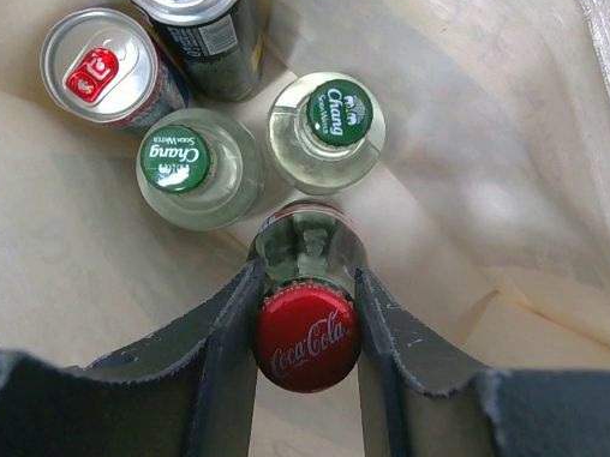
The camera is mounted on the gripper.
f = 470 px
does the camera sit more than 60 cm from point (502, 305)
Return a boolean. false
Please tell me the depth of point (315, 308) as seen from the camera. roughly 11.0 cm
What's the depth to point (603, 92)? roughly 14.2 cm
Tell me which of point (99, 46) and point (436, 413) is more distant from the lens. point (99, 46)
Looking at this photo, what's the depth of point (244, 191)? roughly 23.6 cm
Compute the depth of point (232, 154) in camera coordinates. roughly 22.1 cm
